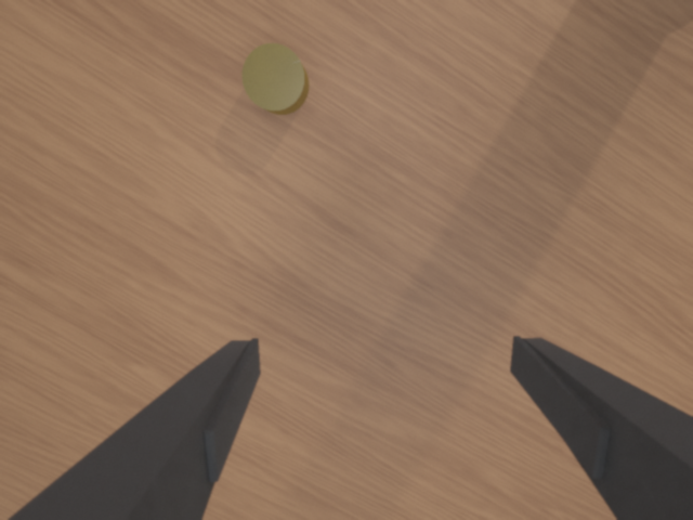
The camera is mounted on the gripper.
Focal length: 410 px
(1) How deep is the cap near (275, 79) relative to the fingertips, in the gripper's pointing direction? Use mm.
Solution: 175
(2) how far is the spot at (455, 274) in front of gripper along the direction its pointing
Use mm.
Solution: 197
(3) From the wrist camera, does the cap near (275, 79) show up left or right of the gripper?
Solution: left
